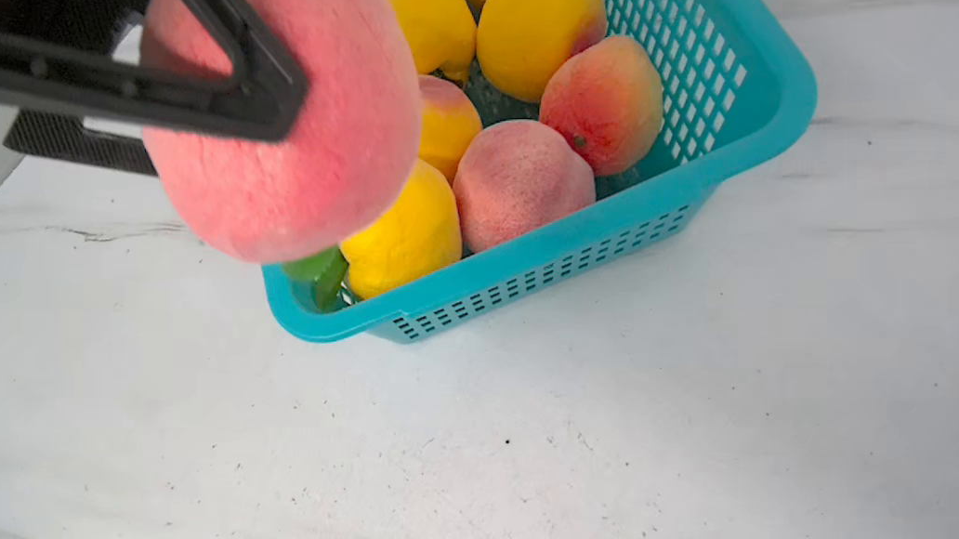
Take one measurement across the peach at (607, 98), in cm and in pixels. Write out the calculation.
Real span ~ 6.4 cm
Edge pixels: (568, 60), (653, 144)
Span in the image = sqrt((653 - 568)**2 + (144 - 60)**2) = 120 px
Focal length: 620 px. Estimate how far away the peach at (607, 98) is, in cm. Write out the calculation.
Distance from the camera = focal length * real span / span in the image = 620 * 6.4 / 120 = 33.1 cm
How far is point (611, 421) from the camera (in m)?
0.34
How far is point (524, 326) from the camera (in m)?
0.38
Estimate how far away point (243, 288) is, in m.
0.45
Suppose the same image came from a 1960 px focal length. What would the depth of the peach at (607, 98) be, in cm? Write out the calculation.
Distance from the camera = focal length * real span / span in the image = 1960 * 6.4 / 120 = 104.5 cm
